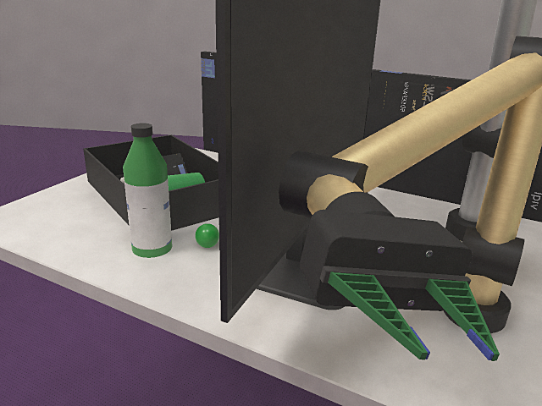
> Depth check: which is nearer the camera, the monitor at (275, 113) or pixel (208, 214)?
monitor at (275, 113)
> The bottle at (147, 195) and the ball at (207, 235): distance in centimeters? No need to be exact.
12
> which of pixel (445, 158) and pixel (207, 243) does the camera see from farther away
pixel (445, 158)
